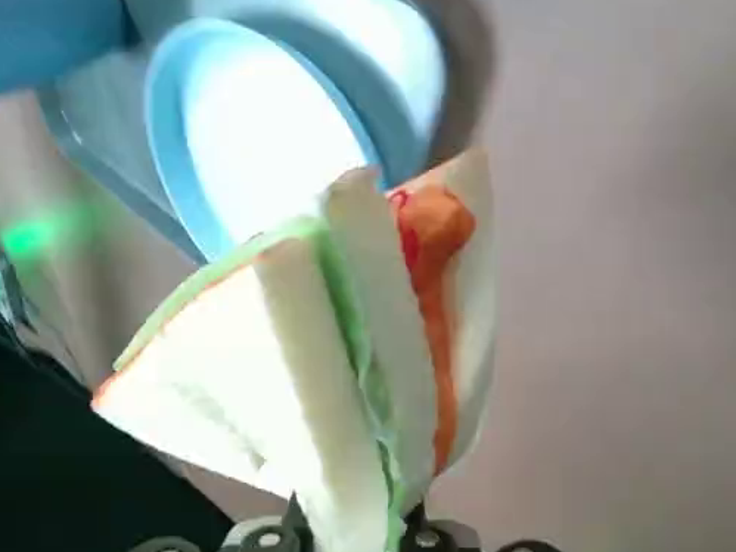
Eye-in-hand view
> Find the real distance, not the image one, between the point at (132, 357) and the point at (226, 236). (in cm)
Approximately 27.9 centimeters.
> Estimate the distance between the camera and the point at (614, 548). (in cm)
Approximately 33.0 centimeters.
> Can you see whether the point at (226, 236) or the point at (247, 374) is farther from the camera?
The point at (226, 236).
> Does the gap between the lens and the point at (65, 325) exceed 200 centimeters?
No.
> Estimate depth: the point at (132, 357). (in cm)
Approximately 12.3 centimeters.
> Guess how far the point at (515, 250) is from the lens. (in cm)
Approximately 27.2 centimeters.
> What's the range from the camera to the point at (645, 151)? (in cm)
Approximately 21.2 centimeters.
> Distance of the point at (515, 250) relative to the point at (247, 374)? (in cm)
Approximately 19.7 centimeters.
